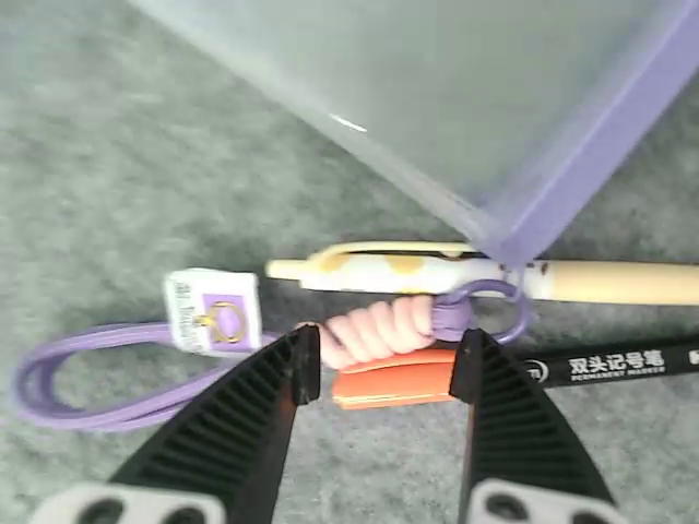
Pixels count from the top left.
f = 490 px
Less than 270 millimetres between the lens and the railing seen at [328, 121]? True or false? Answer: not in the image
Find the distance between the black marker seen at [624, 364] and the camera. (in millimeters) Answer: 143
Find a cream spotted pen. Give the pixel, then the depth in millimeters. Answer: [613, 283], 137 millimetres
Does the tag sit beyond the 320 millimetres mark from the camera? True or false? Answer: false
